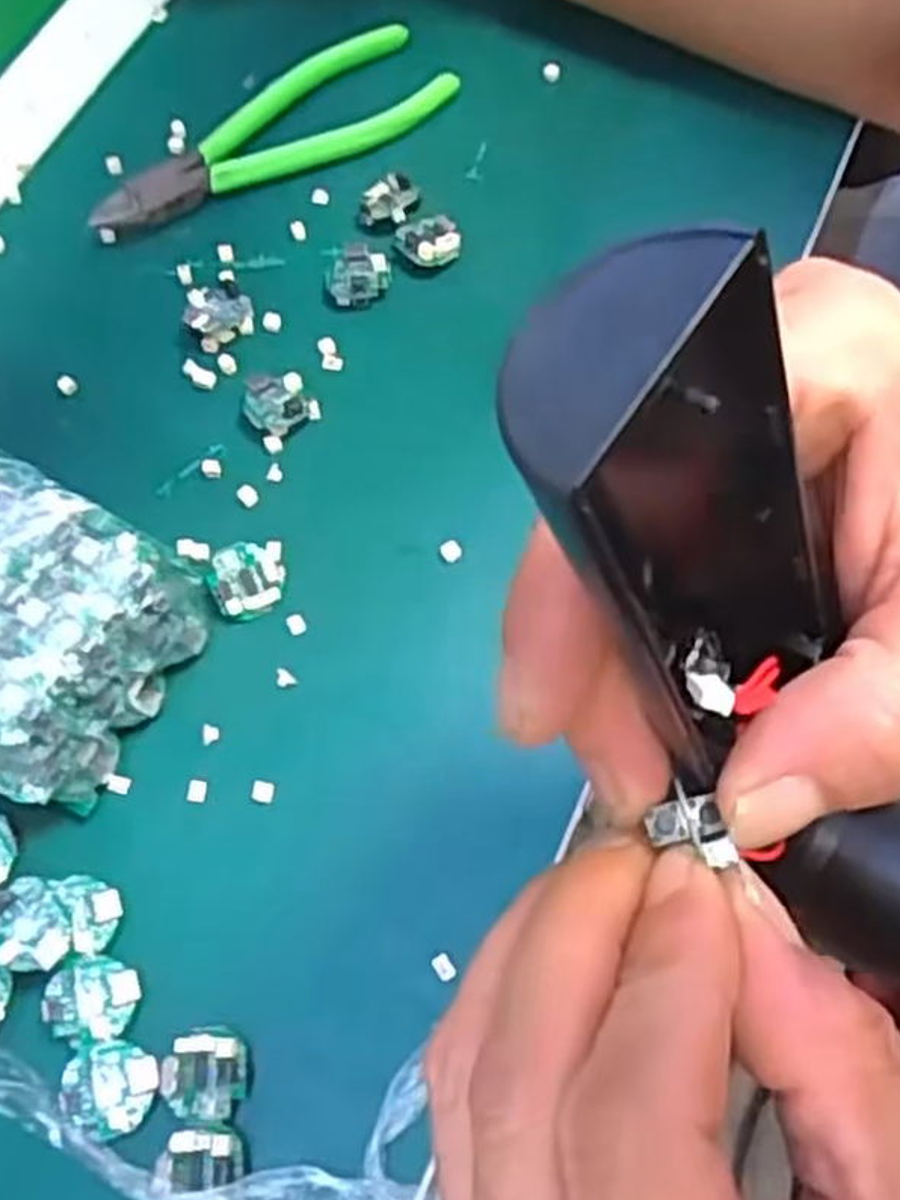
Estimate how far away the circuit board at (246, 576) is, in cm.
36.2
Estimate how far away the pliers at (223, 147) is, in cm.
45.1
